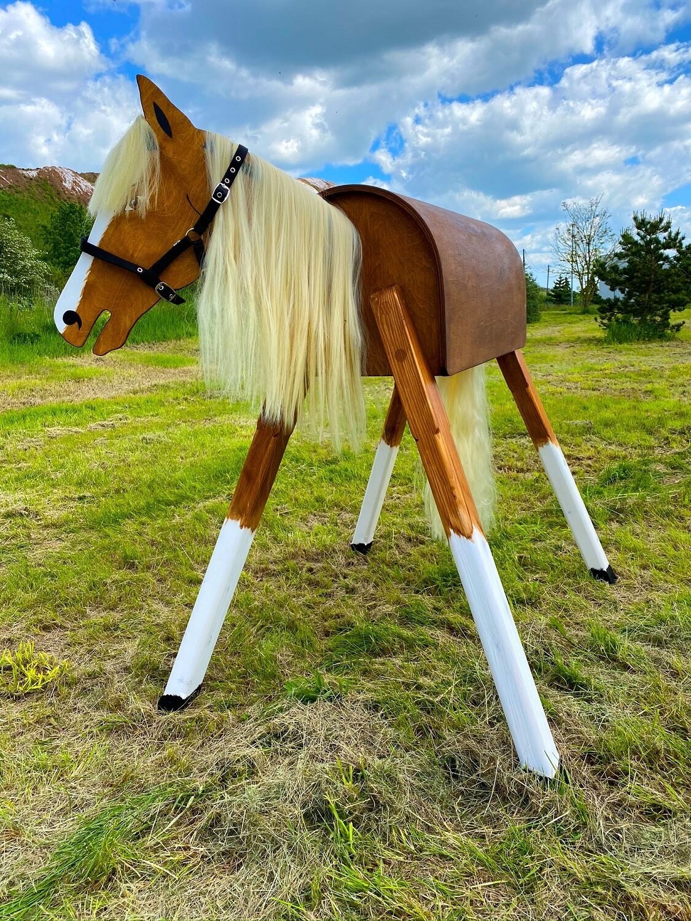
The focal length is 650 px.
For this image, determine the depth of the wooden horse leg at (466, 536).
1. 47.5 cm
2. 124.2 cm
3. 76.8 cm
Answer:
2
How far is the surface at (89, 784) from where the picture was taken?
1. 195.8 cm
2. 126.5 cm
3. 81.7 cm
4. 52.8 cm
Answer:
2
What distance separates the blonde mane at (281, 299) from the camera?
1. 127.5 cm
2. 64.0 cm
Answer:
1
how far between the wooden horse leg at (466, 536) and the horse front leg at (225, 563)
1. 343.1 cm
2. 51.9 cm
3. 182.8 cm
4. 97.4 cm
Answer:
2
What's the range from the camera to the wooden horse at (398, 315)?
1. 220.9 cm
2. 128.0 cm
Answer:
2
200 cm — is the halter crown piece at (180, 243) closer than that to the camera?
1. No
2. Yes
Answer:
2
